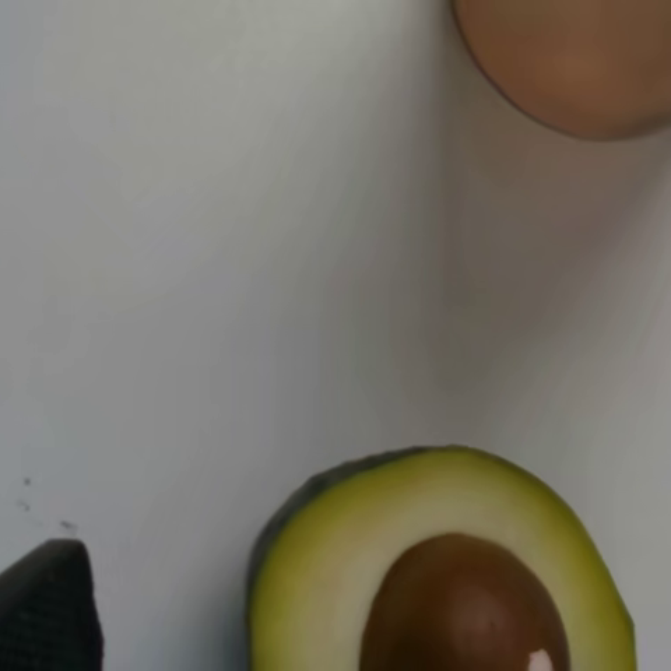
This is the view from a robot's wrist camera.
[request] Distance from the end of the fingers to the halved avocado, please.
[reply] About 8 mm
